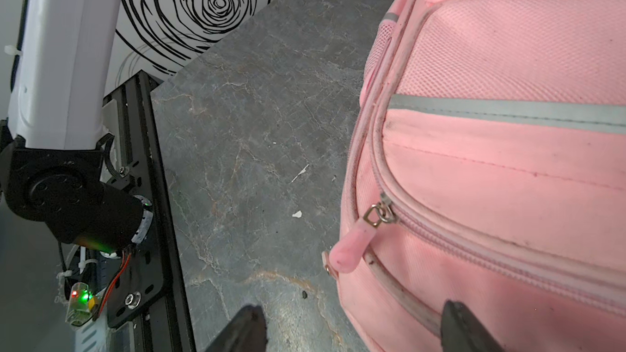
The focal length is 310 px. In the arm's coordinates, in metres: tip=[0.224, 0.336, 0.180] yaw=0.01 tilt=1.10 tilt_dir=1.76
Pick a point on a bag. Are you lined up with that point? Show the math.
Bag: pixel (575, 187)
Going straight down, the gripper lands at: (426, 347)
Offset right in the image ≈ 0.079 m
Offset up in the image ≈ 0.037 m
Image right, in the arm's axes = (cos(yaw), sin(yaw)) = (cos(0.01), sin(0.01)) = (1.000, 0.010)
Image up, in the arm's axes = (-sin(yaw), cos(yaw)) = (-0.010, 1.000)
Move = offset right × image right + offset up × image up = 0.079 × (1.000, 0.010) + 0.037 × (-0.010, 1.000) = (0.079, 0.038) m
Goal = tip + move = (0.224, 0.336) + (0.079, 0.038) = (0.303, 0.374) m
Distance to move = √(0.079² + 0.038²) = 0.088 m
Lined up (within 0.02 m)? 0.088 ≥ 0.02, so no
